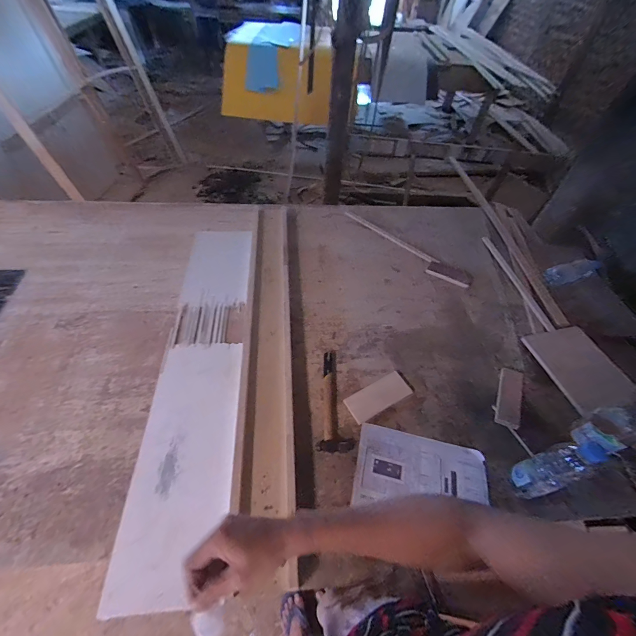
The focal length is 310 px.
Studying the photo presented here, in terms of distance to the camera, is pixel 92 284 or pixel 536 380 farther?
pixel 92 284

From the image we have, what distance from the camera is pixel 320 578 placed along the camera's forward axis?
58.7 centimetres

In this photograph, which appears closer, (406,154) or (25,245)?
(25,245)

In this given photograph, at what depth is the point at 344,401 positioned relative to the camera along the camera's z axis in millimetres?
820

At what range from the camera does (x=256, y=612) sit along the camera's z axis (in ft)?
3.675

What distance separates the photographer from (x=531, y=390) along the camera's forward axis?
0.861m

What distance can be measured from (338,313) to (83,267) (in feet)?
2.954

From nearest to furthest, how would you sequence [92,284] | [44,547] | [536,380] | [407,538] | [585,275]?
1. [407,538]
2. [44,547]
3. [536,380]
4. [92,284]
5. [585,275]

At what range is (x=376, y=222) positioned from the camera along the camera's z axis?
4.578ft

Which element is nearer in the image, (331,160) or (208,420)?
(208,420)

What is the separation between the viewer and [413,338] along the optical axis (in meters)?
0.964

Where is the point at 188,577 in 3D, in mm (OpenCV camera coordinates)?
(-155, 312, 372)

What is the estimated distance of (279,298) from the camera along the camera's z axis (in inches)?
38.88

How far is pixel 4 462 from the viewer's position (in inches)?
27.12

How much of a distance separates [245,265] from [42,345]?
61.7 cm

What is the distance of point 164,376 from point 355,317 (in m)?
0.591

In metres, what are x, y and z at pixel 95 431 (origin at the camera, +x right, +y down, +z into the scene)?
(-0.535, 0.274, 0.743)

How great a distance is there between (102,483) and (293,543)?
536mm

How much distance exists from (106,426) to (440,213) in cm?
135.5

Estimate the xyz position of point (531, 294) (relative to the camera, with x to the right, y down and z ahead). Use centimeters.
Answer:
(75.7, -8.5, 109.4)

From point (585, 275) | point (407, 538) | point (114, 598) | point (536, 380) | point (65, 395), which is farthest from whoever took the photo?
point (585, 275)

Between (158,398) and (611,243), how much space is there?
6.081ft

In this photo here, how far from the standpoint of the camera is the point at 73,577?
1.200 meters
